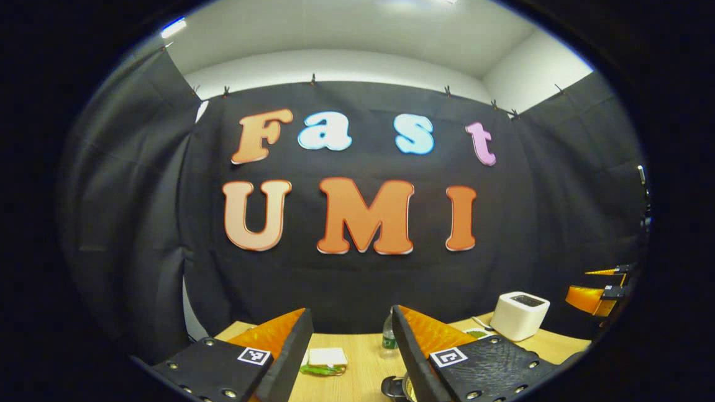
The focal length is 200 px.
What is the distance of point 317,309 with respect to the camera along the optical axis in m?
0.65

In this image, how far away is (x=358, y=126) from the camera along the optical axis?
815 mm

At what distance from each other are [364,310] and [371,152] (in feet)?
2.31

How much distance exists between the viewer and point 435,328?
0.276ft

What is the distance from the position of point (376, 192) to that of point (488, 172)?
52.0 cm

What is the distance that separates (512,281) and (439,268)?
0.37 meters

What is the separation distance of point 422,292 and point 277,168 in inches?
30.79

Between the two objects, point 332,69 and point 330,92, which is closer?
point 330,92

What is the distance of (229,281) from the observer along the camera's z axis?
66.2 centimetres

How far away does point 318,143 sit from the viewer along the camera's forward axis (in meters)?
0.78

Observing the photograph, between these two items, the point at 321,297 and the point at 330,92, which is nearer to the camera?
the point at 321,297

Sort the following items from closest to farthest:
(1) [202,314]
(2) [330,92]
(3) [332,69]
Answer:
1. (1) [202,314]
2. (2) [330,92]
3. (3) [332,69]

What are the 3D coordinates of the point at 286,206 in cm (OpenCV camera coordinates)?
(-27.3, 2.4, 72.4)

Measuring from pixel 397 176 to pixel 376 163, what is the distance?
101 millimetres

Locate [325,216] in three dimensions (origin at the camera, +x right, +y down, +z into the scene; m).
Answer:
(-0.116, 0.065, 0.716)

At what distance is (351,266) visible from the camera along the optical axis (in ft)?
2.24

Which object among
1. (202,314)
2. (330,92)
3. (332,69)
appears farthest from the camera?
(332,69)

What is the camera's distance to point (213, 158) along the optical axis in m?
0.74

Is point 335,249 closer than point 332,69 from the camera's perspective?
Yes

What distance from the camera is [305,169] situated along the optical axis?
0.75 metres

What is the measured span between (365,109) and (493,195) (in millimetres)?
714

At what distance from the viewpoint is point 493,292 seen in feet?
1.90

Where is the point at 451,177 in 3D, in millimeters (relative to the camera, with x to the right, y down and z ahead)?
(381, -111, 741)
